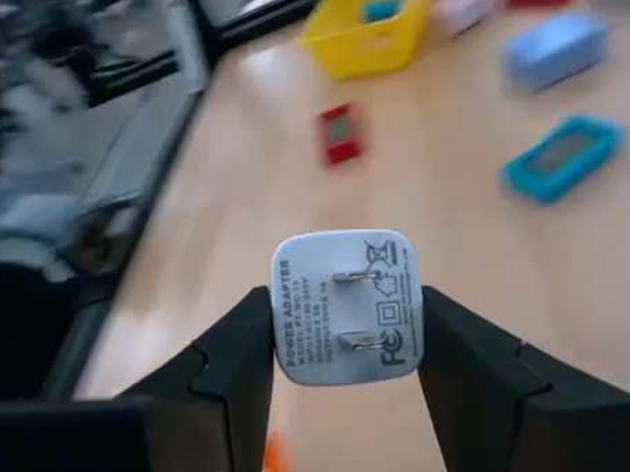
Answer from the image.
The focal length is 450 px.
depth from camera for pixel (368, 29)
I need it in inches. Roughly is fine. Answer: 16
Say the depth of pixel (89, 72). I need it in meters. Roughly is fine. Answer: 0.75
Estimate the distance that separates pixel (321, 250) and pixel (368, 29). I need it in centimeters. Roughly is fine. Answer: 37
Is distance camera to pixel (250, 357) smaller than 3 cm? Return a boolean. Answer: False
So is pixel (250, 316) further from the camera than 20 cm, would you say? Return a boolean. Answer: False
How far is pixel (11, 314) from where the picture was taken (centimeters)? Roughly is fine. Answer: 41
